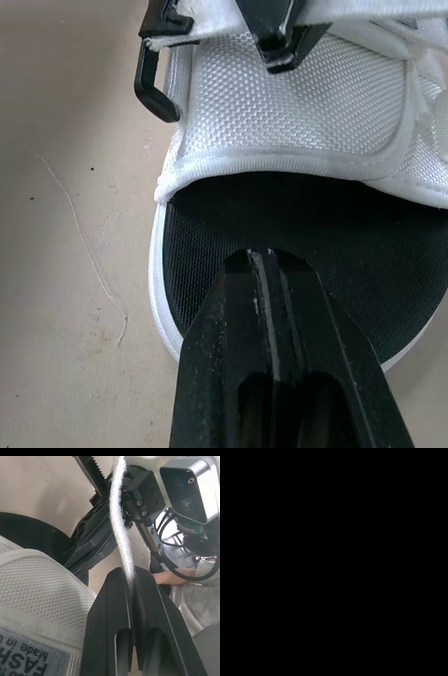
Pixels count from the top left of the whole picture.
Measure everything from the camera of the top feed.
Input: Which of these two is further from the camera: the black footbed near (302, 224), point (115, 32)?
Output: Point (115, 32)
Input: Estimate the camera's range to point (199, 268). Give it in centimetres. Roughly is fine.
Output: About 11 centimetres
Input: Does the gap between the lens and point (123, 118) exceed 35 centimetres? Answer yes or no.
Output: No
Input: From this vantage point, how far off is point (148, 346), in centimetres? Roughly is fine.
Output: About 10 centimetres
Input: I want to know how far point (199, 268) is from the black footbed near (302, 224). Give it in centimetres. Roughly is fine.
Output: About 3 centimetres
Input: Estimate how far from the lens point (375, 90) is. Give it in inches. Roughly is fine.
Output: About 5 inches
